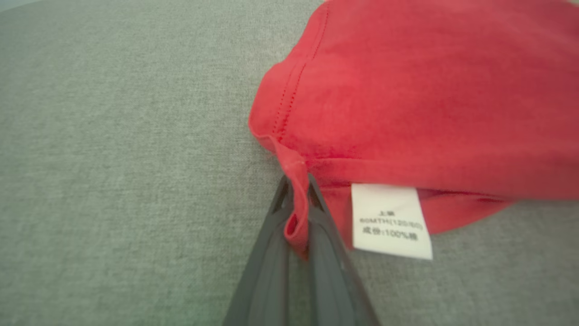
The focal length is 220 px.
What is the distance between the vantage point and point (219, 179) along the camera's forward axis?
3.86 inches

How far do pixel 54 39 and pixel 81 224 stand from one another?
16.2cm

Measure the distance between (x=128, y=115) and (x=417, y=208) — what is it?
0.144 meters

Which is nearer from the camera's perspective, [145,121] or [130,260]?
[130,260]

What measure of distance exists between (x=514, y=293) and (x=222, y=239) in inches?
4.71

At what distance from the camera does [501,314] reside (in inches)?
3.11

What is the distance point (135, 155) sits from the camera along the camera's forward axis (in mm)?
103

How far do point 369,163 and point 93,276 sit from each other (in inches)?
4.71

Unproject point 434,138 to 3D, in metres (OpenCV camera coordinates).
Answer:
(0.067, -0.015, 0.099)

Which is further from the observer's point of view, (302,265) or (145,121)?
(145,121)

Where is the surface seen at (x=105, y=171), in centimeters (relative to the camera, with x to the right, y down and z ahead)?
(-8.5, 0.0, 10.0)

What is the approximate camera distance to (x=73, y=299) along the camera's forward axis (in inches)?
3.07

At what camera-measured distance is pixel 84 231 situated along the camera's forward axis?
8.8cm

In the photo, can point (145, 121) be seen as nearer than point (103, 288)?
No

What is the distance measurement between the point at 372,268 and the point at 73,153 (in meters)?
0.147

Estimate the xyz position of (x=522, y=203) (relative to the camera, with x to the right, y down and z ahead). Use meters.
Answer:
(0.109, 0.015, 0.096)

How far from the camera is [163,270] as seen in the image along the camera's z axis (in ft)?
0.272

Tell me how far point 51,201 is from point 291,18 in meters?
0.179

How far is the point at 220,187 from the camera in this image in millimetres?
96

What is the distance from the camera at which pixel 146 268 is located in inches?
3.26

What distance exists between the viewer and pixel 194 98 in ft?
0.388
